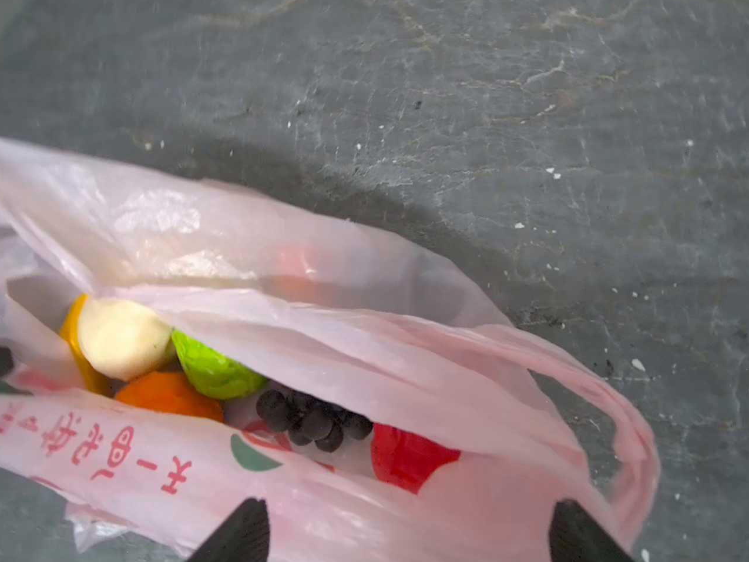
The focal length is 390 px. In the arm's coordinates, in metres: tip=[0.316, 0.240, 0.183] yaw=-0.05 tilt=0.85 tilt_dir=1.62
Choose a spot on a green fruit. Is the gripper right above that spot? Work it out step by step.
Green fruit: pixel (218, 374)
Where the gripper would land: (438, 480)
Gap right in the picture ~ -0.129 m
Gap up in the picture ~ 0.057 m
Picture right, in the arm's axes = (cos(yaw), sin(yaw)) = (cos(-0.05), sin(-0.05)) = (0.999, -0.050)
Picture up, in the arm's axes = (-sin(yaw), cos(yaw)) = (0.050, 0.999)
Move = gap right * picture right + gap up * picture up = -0.129 * (0.999, -0.050) + 0.057 * (0.050, 0.999) = (-0.126, 0.063) m
Goal = tip + move = (0.316, 0.240) + (-0.126, 0.063) = (0.190, 0.303) m
Distance to move = sqrt((-0.126)**2 + 0.063**2) = 0.141 m
Lined up (within 0.02 m)? 0.141 >= 0.02, so no
